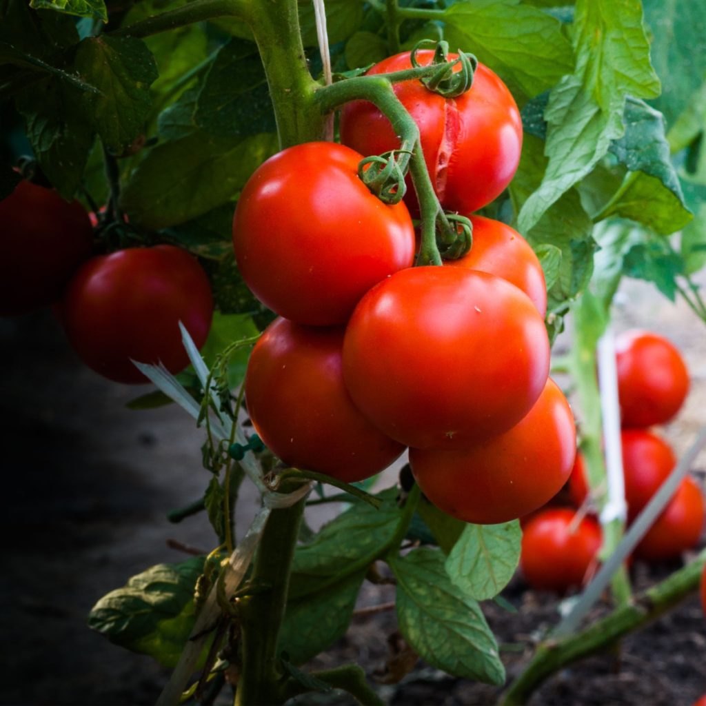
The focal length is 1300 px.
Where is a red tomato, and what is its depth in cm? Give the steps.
Position in the image: (445, 356)
Edges: (343, 360), (549, 351)
Apparent span = √((549 - 343)² + (360 - 351)²) = 206 px
Actual span ≈ 7.0 cm
Distance from the camera = focal length · actual span / apparent span = 1300 · 7.0 / 206 = 44.2 cm
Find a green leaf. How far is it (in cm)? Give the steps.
Position in the image: (192, 177)
Edges: (123, 207), (276, 139)
Apparent span = √((276 - 123)² + (207 - 139)²) = 167 px
Actual span ≈ 8.2 cm
Distance from the camera = focal length · actual span / apparent span = 1300 · 8.2 / 167 = 63.8 cm
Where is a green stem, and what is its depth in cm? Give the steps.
Position in the image: (408, 140)
Edges: (364, 77), (440, 263)
Apparent span = √((440 - 364)² + (263 - 77)²) = 201 px
Actual span ≈ 7.2 cm
Distance from the camera = focal length · actual span / apparent span = 1300 · 7.2 / 201 = 46.6 cm
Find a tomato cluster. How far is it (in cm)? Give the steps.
Position in the image: (402, 316)
Edges: (346, 108), (462, 518)
Apparent span = √((462 - 346)² + (518 - 108)²) = 426 px
Actual span ≈ 15.4 cm
Distance from the camera = focal length · actual span / apparent span = 1300 · 15.4 / 426 = 47.0 cm
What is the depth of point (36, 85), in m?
0.541
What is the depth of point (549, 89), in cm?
57.4
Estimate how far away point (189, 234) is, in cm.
66.4
